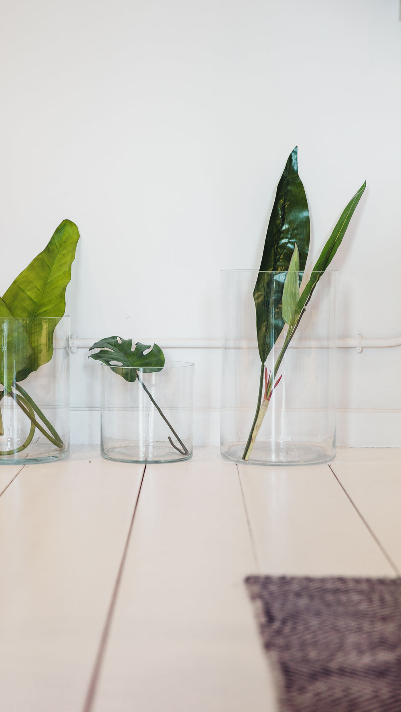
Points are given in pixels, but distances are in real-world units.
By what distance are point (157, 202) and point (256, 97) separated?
30cm

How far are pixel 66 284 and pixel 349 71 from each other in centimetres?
73

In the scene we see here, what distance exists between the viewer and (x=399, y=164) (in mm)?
1099

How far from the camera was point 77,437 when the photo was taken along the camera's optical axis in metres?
1.12

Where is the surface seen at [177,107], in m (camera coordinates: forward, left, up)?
(1.10, 0.05, 0.51)

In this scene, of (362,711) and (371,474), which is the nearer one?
(362,711)

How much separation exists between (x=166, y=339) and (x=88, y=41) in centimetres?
64

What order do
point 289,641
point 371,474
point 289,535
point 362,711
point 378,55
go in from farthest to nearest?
point 378,55 > point 371,474 > point 289,535 > point 289,641 > point 362,711

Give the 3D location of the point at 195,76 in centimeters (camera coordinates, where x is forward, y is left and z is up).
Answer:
(110, 1, 58)

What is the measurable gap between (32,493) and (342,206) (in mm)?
810

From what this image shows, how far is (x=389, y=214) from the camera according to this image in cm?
110

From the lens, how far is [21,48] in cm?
110

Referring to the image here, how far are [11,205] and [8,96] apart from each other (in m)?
0.23

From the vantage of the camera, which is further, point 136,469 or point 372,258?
point 372,258

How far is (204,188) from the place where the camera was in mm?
1101

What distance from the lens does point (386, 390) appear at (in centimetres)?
111

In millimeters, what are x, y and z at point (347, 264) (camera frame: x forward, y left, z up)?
(1106, -306, 192)

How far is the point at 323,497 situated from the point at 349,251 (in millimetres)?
550

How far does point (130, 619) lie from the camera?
1.47 ft

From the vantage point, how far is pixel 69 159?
1104 mm

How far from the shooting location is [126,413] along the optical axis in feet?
3.17

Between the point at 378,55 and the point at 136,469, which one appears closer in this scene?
the point at 136,469

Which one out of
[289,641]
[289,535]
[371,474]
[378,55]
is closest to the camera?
[289,641]
